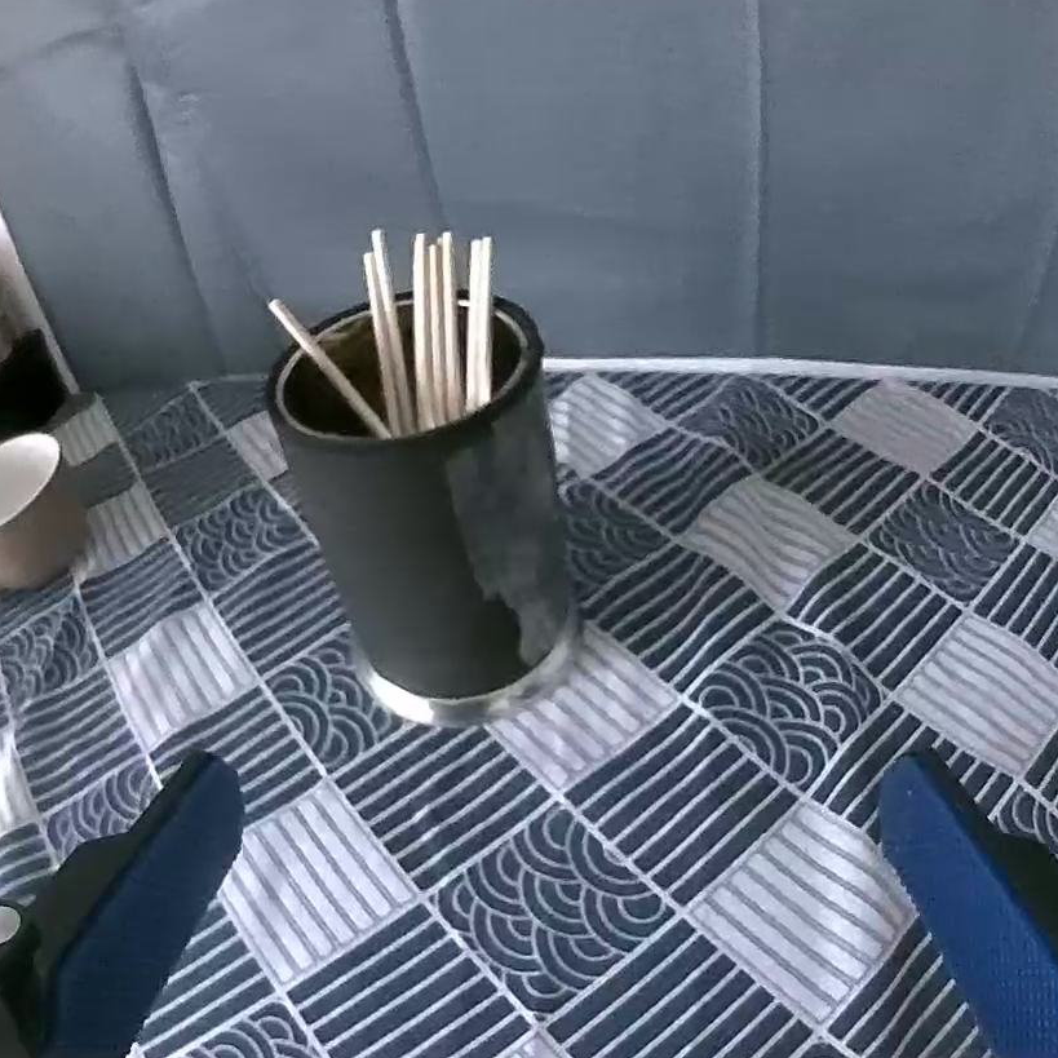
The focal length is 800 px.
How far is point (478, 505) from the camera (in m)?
0.287
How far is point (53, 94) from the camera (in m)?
0.429
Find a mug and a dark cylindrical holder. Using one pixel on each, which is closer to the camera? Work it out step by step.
Mug: at (32, 523), depth ≈ 42.1 cm
Dark cylindrical holder: at (441, 541), depth ≈ 29.0 cm
Compare the depths: 29.0 < 42.1
Answer: dark cylindrical holder
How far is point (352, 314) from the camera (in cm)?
32.4
